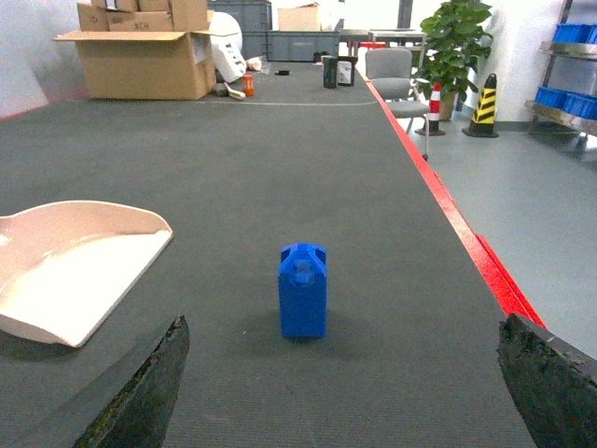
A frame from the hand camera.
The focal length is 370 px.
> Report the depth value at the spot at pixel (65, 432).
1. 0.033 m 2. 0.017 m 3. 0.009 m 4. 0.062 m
4.
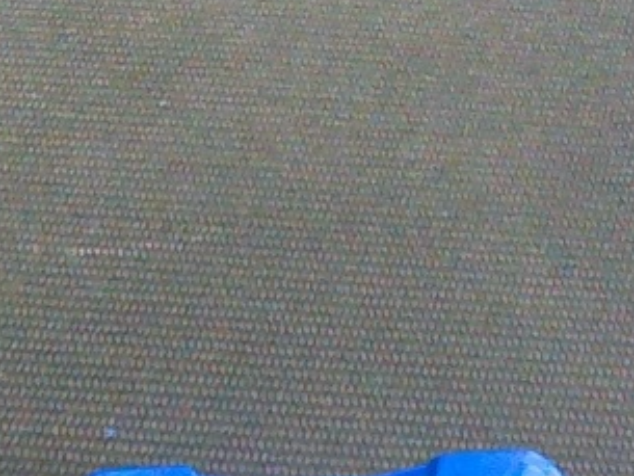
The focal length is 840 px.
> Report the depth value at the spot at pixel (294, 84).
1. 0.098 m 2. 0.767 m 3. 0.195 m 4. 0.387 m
3.
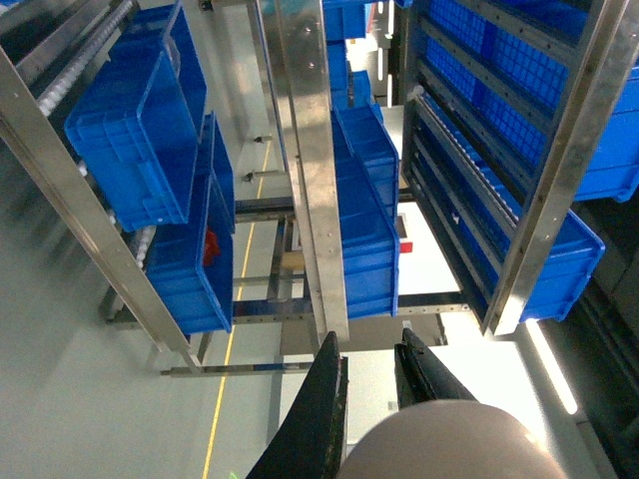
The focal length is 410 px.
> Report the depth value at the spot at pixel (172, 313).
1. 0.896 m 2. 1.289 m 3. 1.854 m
2.
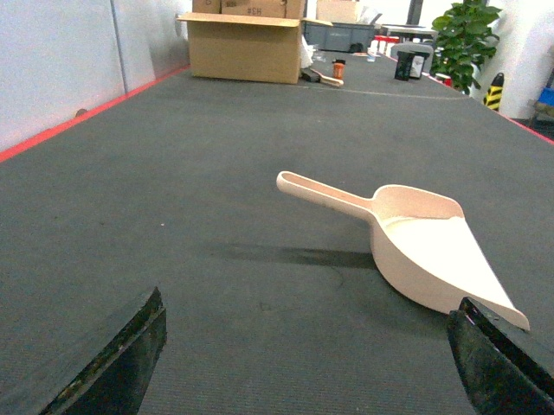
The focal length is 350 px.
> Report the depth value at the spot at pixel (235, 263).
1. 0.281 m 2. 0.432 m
2.
